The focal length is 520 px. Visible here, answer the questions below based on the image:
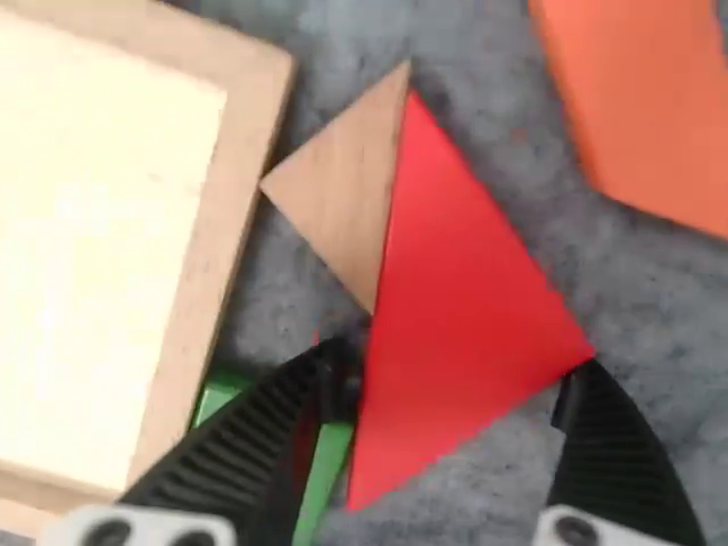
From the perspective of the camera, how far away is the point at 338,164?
102mm

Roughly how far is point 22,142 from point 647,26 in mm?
118

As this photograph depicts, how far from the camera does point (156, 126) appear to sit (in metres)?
0.101

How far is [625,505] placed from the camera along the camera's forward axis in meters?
0.078

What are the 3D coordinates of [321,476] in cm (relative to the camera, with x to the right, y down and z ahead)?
(-0.9, 5.1, 12.8)

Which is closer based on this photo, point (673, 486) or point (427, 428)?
point (673, 486)

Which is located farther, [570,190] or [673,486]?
[570,190]

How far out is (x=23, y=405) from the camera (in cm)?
12.3

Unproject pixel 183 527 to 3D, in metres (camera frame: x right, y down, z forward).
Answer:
(-0.024, 0.036, 0.071)

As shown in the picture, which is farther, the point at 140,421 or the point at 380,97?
the point at 140,421

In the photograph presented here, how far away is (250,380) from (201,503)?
0.044m

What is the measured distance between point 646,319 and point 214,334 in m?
0.095

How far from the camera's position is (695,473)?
126 mm

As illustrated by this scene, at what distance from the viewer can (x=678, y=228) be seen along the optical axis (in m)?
0.107

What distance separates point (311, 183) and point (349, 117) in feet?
0.049

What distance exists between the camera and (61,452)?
0.418 feet

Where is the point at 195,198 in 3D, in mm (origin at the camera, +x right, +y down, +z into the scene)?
(-33, -14, 106)

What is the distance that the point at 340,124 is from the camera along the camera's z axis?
9.9cm

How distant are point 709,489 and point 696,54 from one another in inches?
4.08

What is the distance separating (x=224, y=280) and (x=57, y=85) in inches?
1.91

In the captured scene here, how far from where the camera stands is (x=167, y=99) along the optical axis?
0.100 meters
